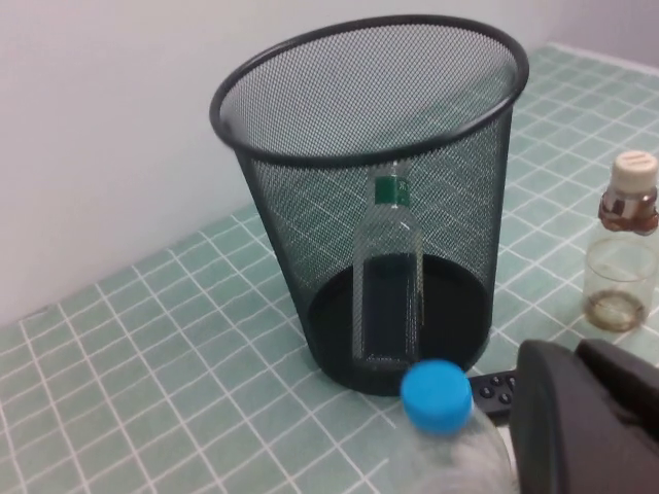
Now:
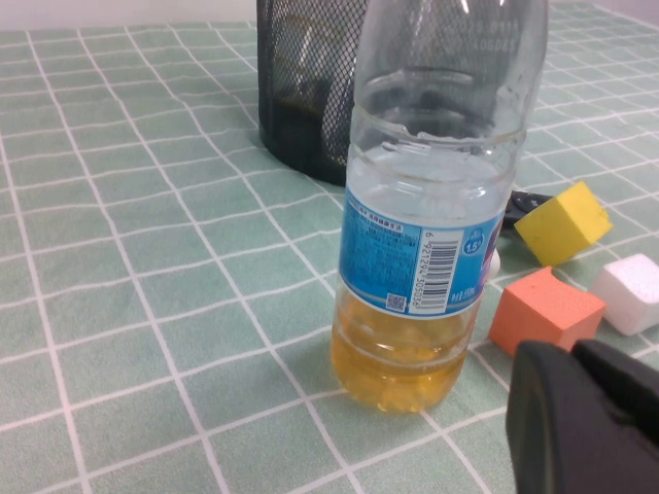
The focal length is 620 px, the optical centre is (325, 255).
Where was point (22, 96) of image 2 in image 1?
[122, 370]
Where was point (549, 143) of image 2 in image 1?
[544, 280]
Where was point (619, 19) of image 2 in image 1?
[583, 61]
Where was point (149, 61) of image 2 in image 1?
[201, 286]
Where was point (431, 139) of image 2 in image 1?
out of view
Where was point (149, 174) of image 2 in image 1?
[243, 433]
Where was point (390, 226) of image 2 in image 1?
out of view
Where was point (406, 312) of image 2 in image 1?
out of view
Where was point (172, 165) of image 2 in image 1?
[256, 416]
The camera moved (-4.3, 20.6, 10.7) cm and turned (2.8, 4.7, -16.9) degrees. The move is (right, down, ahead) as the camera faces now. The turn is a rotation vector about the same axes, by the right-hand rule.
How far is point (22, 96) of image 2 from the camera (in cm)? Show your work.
Same point in image 1: (122, 370)
Lens distortion: small
With the camera's turn undone = (122, 370) rotated by (-2.8, -4.7, 16.9) degrees = (32, 331)
Disparity in y = 331 - 96 = 235 px
Pixels from centre = 331 - 255 = 76 px
Depth = (focal length · move down - pixels from centre · move ahead) / disparity = (620 · 20.6 - 76 · 10.7) / 235 = (12772 - 813.2) / 235 = 11958.8 / 235 = 50.9 cm
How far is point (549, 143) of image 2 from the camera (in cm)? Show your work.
Same point in image 1: (544, 280)
Lens distortion: small
With the camera's turn undone = (544, 280) rotated by (-2.8, -4.7, 16.9) degrees = (469, 363)
Disparity in y = 363 - 143 = 220 px
Pixels from centre = 363 - 255 = 108 px
Depth = (focal length · move down - pixels from centre · move ahead) / disparity = (620 · 20.6 - 108 · 10.7) / 220 = (12772 - 1155.6) / 220 = 11616.4 / 220 = 52.8 cm
